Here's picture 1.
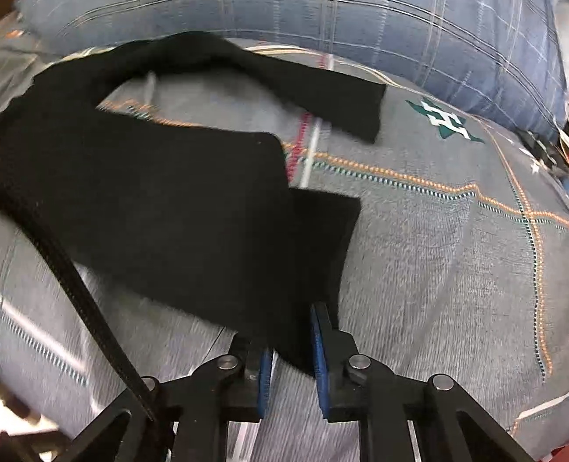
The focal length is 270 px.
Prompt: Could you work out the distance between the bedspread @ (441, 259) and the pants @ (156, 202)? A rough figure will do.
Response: 187 mm

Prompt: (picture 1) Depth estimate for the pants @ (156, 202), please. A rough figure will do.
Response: 140 mm

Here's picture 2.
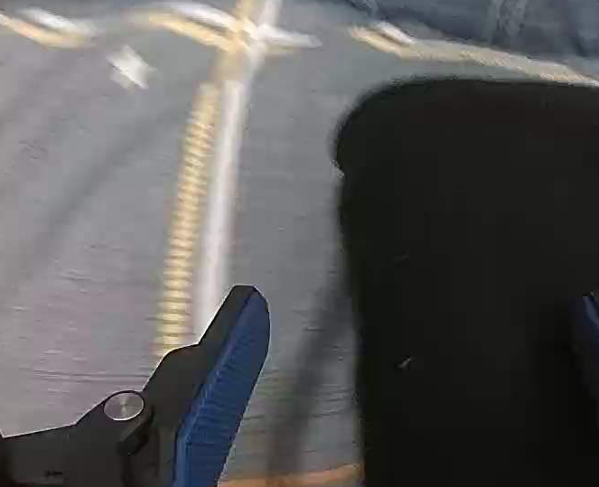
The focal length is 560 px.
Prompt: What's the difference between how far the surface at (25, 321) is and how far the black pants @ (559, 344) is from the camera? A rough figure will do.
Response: 57 mm

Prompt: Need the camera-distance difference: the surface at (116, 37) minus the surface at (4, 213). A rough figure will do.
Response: 52 mm

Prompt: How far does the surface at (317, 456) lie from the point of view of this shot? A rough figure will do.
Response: 146 mm

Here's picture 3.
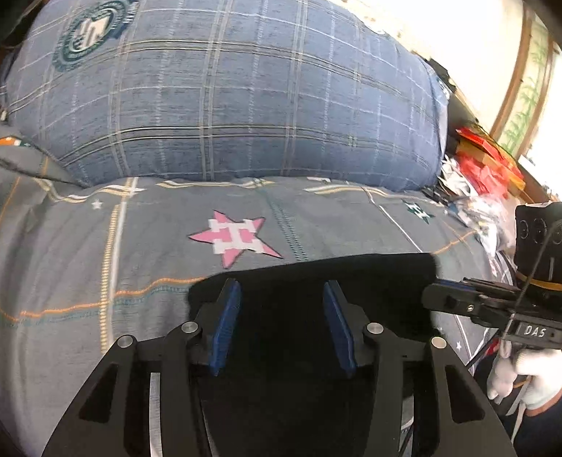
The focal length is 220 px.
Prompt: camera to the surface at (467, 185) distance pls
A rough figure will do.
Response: 604 mm

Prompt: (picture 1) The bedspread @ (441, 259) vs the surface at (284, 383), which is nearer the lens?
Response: the surface at (284, 383)

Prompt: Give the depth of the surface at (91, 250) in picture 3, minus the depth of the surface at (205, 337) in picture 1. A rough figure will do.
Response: 66 mm

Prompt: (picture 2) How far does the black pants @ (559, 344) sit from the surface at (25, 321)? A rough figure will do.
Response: 156 mm

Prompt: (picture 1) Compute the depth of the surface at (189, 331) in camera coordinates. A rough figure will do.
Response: 126 mm

